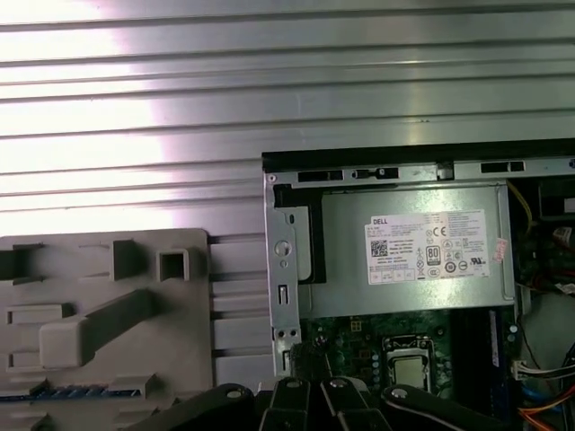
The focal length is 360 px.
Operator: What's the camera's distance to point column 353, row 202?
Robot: 221 millimeters
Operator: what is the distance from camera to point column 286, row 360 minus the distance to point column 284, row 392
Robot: 94 millimeters
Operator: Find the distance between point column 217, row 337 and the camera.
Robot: 373 millimeters
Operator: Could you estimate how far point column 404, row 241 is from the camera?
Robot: 222 millimeters
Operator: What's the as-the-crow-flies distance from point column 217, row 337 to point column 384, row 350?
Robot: 171 millimeters
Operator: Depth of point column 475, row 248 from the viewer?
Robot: 223 millimeters
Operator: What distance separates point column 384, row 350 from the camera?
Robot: 357 millimeters
